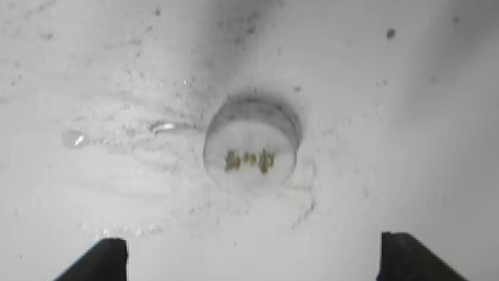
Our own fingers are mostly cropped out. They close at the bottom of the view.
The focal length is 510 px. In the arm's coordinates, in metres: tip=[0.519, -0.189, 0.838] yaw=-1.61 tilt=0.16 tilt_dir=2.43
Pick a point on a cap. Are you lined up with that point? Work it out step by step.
Cap: at (251, 143)
Spot straight below the gripper: (266, 173)
Gap right in the image ≈ -0.004 m
Gap up in the image ≈ 0.010 m
Image right, in the arm's axes = (cos(yaw), sin(yaw)) = (cos(-1.61), sin(-1.61)) = (-0.039, -0.999)
Image up, in the arm's axes = (-sin(yaw), cos(yaw)) = (0.999, -0.039)
Move = gap right × image right + gap up × image up = -0.004 × (-0.039, -0.999) + 0.010 × (0.999, -0.039) = (0.010, 0.004) m
New position = tip + move = (0.519, -0.189) + (0.010, 0.004) = (0.529, -0.185) m
Distance to move = √(0.010² + 0.004²) = 0.011 m
Lined up (within 0.02 m)? 0.011 < 0.02, so yes
